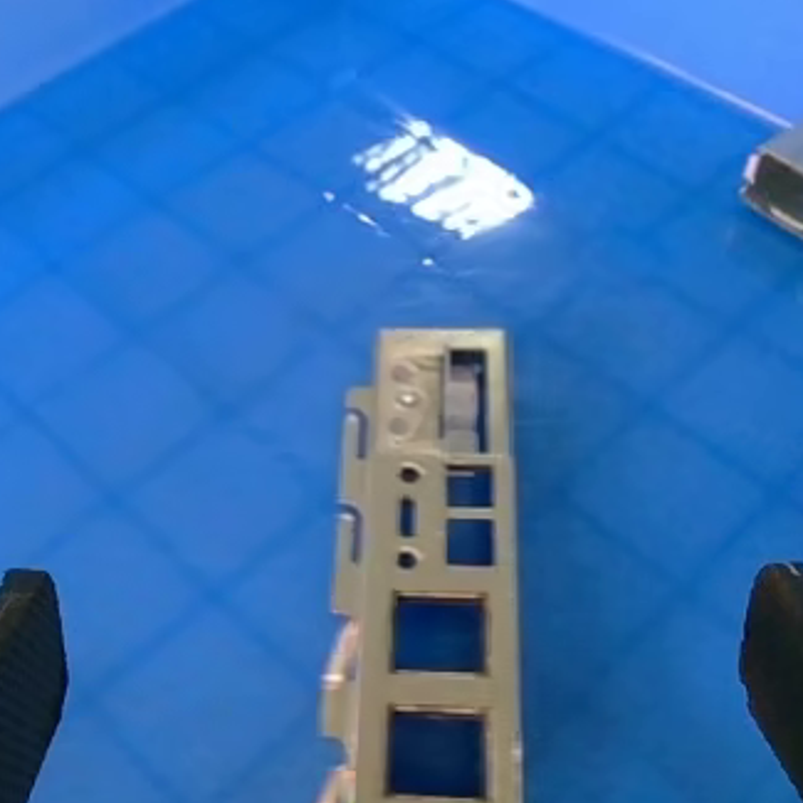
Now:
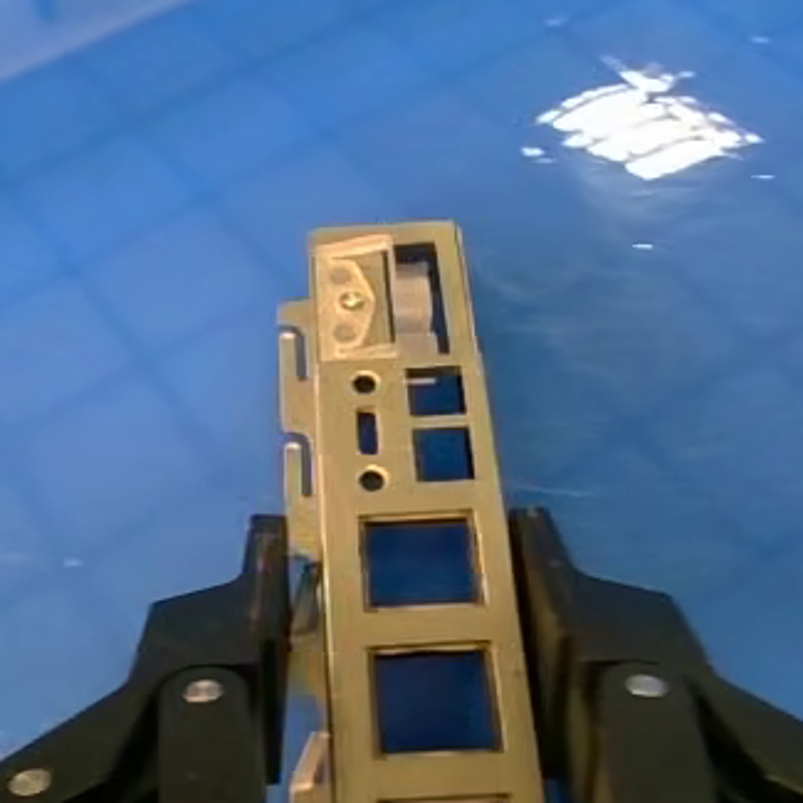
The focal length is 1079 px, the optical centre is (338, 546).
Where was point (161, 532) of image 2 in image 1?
out of view
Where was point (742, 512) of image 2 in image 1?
hidden
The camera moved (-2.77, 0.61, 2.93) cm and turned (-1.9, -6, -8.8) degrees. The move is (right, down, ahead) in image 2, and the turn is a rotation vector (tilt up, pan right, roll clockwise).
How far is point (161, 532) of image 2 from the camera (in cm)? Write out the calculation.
In image 1: out of view, so can't triangulate
Depth by eye ≈ 19.9 cm
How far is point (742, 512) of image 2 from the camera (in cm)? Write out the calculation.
In image 1: hidden, so can't triangulate
Depth by eye ≈ 18.7 cm
